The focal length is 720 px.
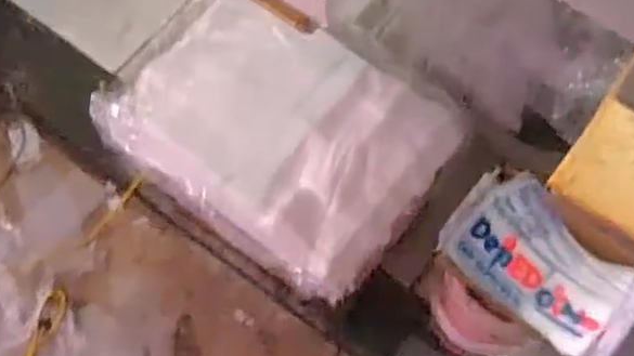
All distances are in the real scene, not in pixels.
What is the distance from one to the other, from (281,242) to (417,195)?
0.692 ft

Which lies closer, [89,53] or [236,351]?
[236,351]

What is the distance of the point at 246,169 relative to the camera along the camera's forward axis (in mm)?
1085

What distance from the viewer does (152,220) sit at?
158.3 cm

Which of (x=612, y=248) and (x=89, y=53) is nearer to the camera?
(x=612, y=248)

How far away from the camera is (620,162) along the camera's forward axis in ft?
2.154

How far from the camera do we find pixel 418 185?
104.9 cm

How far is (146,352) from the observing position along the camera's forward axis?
1.512 meters

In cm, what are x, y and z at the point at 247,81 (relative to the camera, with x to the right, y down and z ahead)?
(-10.4, -14.7, 110.8)

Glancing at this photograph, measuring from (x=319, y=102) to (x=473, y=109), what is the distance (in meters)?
0.375

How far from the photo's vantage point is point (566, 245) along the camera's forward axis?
101.1 cm

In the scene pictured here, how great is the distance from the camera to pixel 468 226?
1.007m

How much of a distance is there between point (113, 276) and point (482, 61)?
888mm

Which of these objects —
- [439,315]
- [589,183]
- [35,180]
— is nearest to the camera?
[589,183]

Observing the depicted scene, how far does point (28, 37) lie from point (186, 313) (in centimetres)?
74.0

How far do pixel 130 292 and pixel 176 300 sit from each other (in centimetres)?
9.9

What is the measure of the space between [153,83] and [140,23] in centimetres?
64.0

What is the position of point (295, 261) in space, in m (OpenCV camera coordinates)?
(-0.029, 0.120, 1.028)

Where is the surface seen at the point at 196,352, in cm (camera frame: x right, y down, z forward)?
(-24.8, 36.4, 151.0)

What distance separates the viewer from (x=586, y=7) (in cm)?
112.8

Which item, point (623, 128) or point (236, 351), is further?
point (236, 351)

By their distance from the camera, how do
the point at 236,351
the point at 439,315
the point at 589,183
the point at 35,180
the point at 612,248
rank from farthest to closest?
the point at 35,180 > the point at 236,351 > the point at 439,315 > the point at 612,248 > the point at 589,183

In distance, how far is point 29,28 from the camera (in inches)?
66.54
